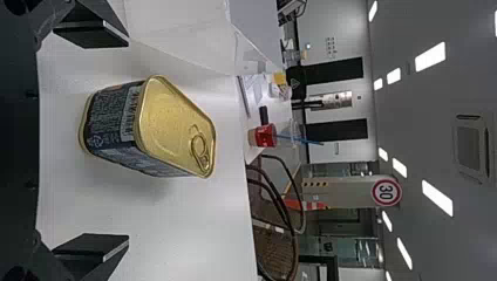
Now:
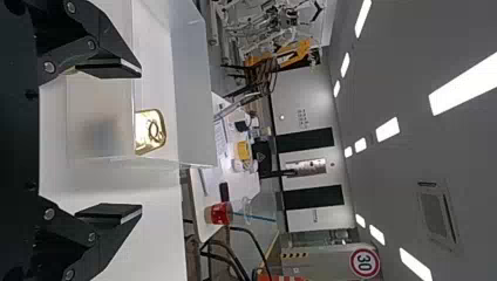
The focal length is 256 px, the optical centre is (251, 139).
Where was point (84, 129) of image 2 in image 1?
out of view
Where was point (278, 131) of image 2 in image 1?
[303, 62]
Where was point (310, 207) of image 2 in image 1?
[332, 141]
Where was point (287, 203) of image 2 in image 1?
[310, 136]
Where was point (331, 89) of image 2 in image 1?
[365, 12]
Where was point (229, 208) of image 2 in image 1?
[273, 131]
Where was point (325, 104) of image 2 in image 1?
[357, 31]
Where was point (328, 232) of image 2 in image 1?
[348, 164]
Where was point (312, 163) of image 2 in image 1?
[337, 96]
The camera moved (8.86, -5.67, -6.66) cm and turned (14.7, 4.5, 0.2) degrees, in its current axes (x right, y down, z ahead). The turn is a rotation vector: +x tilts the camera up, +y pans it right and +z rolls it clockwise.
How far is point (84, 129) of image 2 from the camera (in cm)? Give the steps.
Match in image 1: out of view, so can't triangulate
Depth by eye: about 28.8 cm
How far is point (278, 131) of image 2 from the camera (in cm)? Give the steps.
Match in image 1: (303, 62)
Lens distortion: small
Without the rotation = (303, 62) rotated by (-14.7, -4.5, -0.2) degrees = (280, 130)
Shift in x = 280 - 278 = 2 px, too small to triangulate
Depth by eye: about 791.8 cm
